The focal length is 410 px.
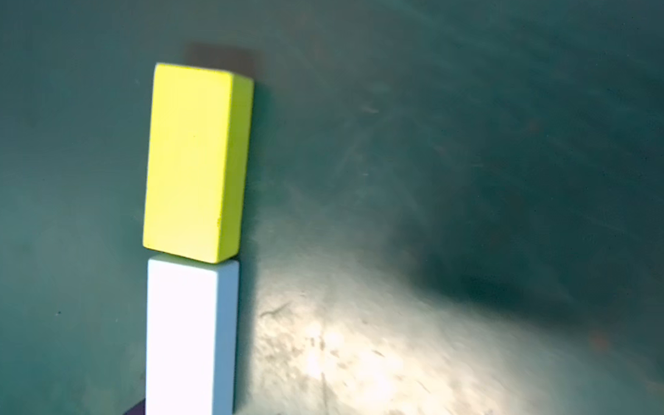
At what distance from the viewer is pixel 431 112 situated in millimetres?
128

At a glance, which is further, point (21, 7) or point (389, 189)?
point (21, 7)

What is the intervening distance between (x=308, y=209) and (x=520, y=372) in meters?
0.086

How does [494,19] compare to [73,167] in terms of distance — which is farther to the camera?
[73,167]

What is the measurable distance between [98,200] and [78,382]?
2.94 inches

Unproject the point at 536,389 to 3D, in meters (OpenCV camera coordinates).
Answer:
(0.066, 0.054, 0.124)

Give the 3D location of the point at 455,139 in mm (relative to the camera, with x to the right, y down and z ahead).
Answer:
(40, -20, 127)

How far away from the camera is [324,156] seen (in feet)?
0.463

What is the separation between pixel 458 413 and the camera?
132 mm

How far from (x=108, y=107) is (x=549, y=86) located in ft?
0.518

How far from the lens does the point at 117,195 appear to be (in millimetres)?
170

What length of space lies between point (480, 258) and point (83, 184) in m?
0.155

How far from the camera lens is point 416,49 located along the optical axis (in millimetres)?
129

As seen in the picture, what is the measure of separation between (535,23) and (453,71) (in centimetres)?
2.6

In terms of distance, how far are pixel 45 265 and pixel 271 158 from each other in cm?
11.2

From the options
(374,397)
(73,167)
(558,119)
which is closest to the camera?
(558,119)

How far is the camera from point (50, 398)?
0.622ft

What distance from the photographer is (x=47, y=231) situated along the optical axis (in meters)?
0.182

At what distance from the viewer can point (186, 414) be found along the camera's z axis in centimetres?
15.1

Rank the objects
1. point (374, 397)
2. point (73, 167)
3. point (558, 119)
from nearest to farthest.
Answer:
point (558, 119) → point (374, 397) → point (73, 167)

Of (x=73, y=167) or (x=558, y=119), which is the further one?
(x=73, y=167)

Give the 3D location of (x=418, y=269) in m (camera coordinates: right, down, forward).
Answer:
(0.029, 0.019, 0.133)

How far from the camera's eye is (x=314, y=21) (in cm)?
13.9
